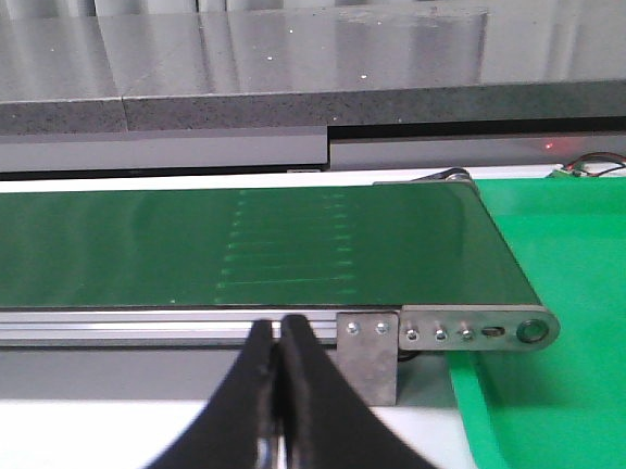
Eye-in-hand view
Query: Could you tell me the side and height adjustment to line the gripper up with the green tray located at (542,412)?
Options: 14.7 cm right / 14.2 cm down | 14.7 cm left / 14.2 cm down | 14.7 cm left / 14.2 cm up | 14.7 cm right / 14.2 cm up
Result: 14.7 cm right / 14.2 cm down
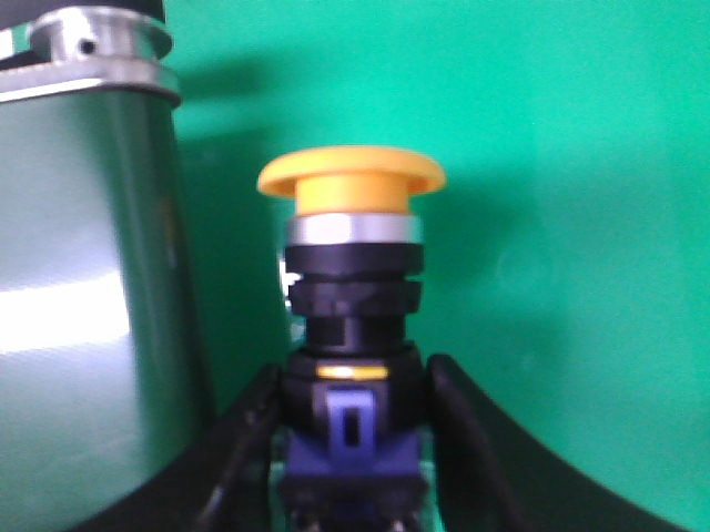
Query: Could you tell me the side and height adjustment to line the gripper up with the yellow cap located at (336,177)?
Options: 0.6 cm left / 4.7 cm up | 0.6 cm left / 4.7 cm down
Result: 0.6 cm left / 4.7 cm up
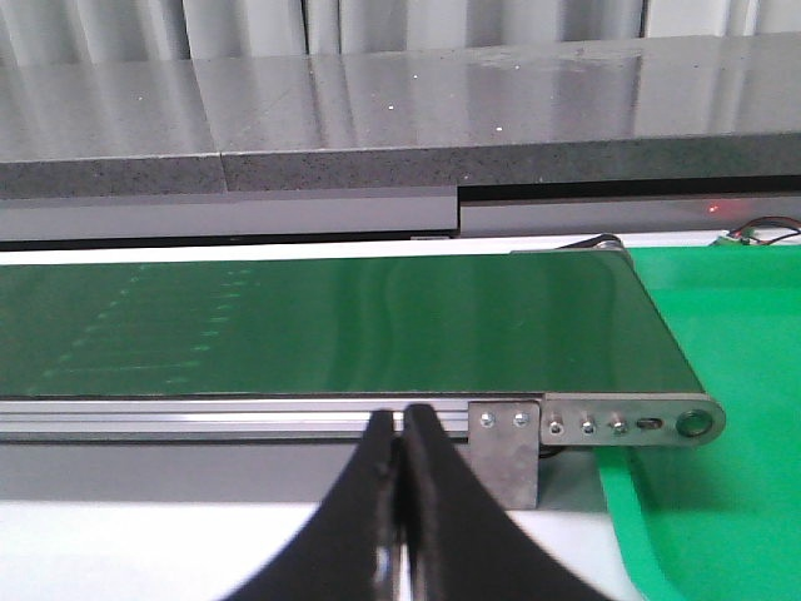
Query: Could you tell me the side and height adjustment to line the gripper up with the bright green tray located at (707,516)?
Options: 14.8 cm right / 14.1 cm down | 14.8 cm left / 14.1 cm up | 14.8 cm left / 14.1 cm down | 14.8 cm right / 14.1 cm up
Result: 14.8 cm right / 14.1 cm down
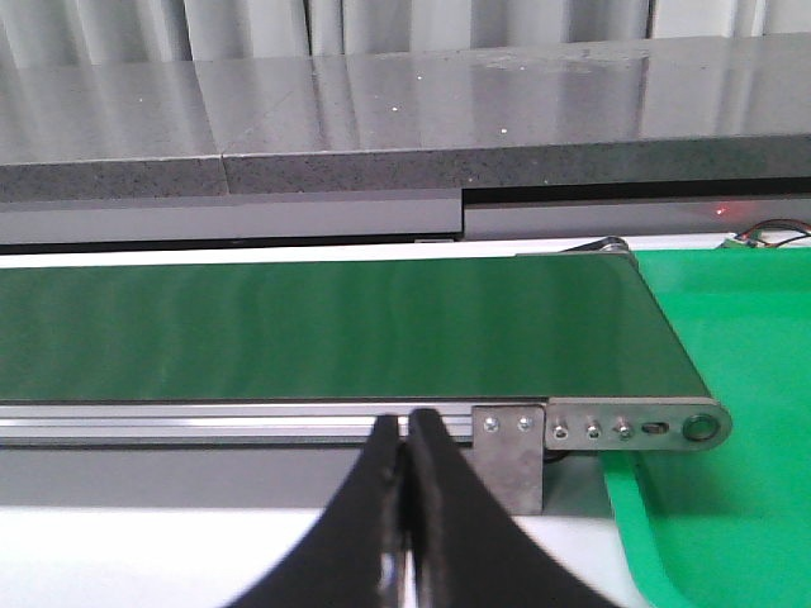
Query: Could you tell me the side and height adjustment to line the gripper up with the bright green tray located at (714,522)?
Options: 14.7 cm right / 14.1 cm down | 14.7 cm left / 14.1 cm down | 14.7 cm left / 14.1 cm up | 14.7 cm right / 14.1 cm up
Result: 14.7 cm right / 14.1 cm down
